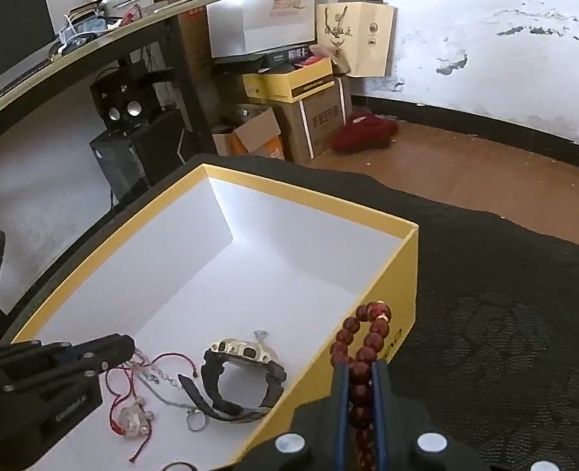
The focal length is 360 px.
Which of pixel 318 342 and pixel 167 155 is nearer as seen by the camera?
pixel 318 342

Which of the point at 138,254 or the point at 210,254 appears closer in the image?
the point at 138,254

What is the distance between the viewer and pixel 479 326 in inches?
10.59

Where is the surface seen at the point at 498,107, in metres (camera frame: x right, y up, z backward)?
(0.812, 0.554, -1.232)

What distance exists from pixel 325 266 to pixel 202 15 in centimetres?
133.4

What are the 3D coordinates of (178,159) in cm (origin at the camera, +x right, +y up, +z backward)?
(-37.1, 25.5, -114.1)

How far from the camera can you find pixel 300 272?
14.24 inches

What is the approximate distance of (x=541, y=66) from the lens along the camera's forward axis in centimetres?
100.4

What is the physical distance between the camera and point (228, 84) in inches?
55.86

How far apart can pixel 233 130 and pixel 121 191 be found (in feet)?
1.562

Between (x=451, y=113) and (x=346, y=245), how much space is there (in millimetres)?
1390

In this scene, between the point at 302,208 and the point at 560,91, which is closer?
the point at 302,208

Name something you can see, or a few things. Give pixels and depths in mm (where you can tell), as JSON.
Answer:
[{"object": "dark red bead bracelet", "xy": [368, 341]}, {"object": "yellow box wall", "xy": [407, 276], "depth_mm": 232}, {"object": "silver chain", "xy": [157, 392]}, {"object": "pale pendant", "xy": [132, 421], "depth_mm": 273}, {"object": "watch", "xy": [242, 376], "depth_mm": 287}]

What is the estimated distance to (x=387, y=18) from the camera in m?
1.261

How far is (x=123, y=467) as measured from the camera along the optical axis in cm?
24.5

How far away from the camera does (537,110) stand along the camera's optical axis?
1113 millimetres

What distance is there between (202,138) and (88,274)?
808mm

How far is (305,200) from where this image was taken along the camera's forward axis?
289 mm
